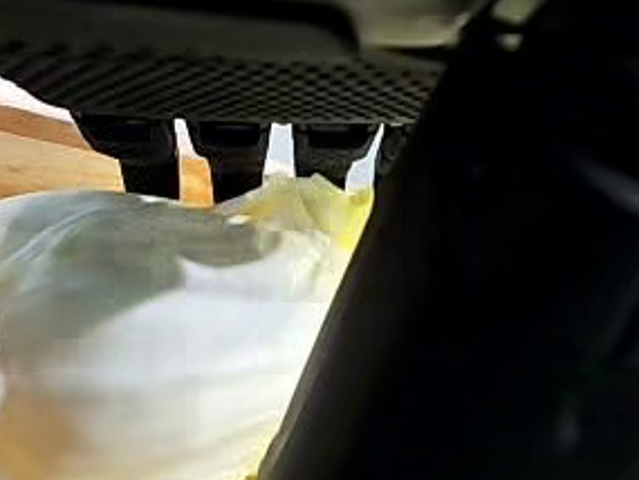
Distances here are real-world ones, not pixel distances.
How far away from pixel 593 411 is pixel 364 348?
0.055ft

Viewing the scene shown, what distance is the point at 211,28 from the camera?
0.063 meters

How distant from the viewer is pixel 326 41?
0.213ft

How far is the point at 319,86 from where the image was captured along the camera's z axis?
0.253ft

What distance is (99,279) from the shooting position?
129 mm

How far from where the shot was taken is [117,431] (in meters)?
0.126

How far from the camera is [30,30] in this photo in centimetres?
6.6

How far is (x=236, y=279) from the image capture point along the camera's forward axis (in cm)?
14.0

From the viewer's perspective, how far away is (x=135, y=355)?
12.6 centimetres

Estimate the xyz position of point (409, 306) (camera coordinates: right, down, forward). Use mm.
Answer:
(7, 5, 50)

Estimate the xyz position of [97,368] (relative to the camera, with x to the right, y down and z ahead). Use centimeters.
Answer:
(-4.1, 2.4, 12.2)

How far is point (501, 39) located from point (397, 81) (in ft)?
0.068

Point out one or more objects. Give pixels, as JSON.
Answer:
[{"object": "white-and-yellow cabbage", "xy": [133, 335]}]
